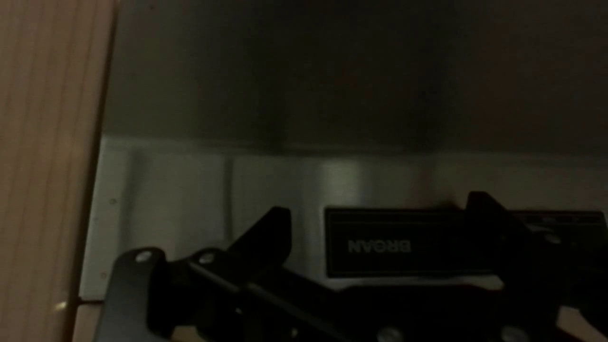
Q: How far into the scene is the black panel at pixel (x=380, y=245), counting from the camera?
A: 156 mm
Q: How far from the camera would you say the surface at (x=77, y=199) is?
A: 144 mm
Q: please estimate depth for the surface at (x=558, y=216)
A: 174 mm
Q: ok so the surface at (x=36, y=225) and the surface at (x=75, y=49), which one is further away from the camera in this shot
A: The surface at (x=75, y=49)
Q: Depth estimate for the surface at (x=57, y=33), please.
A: 164 mm
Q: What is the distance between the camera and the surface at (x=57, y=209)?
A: 141 mm
